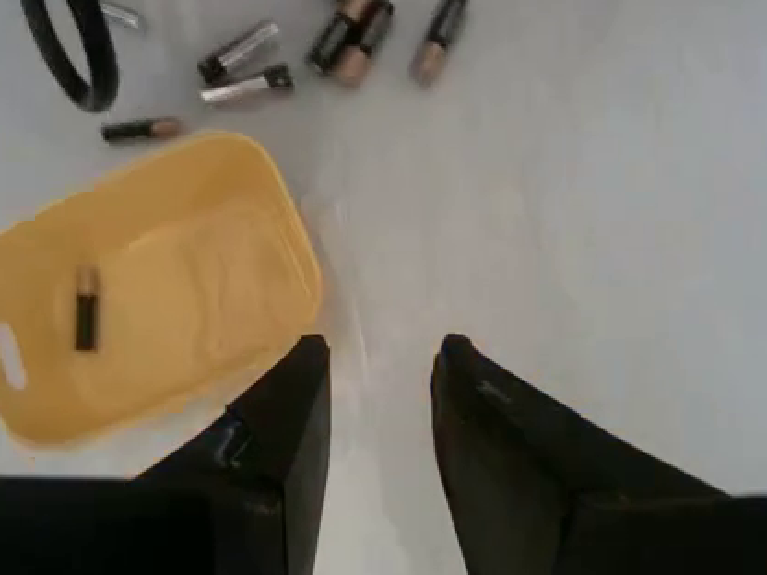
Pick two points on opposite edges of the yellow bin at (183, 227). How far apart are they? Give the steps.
True size ≈ 11.3 cm
Opposite edges: (96, 184), (183, 400)
Size in pixels = √((183 − 96)² + (400 − 184)²) = 233 px
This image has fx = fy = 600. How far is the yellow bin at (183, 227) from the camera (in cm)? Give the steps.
Distance from the camera = focal length × true size / size in pixels = 600 × 11.3 / 233 = 29.1 cm
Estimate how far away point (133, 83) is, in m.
0.346
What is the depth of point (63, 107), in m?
0.350
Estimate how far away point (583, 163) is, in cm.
29.6
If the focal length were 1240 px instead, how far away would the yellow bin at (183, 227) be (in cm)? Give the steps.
Distance from the camera = focal length × true size / size in pixels = 1240 × 11.3 / 233 = 60.1 cm
